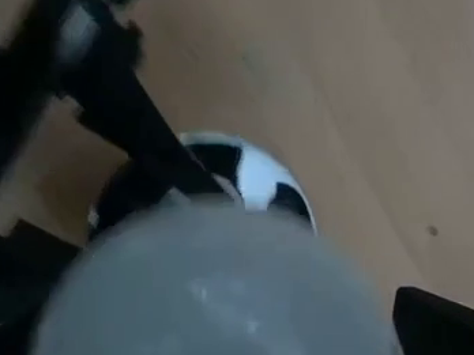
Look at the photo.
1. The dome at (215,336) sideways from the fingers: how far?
Left: 0.3 inches.
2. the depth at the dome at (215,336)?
Approximately 2.6 inches.
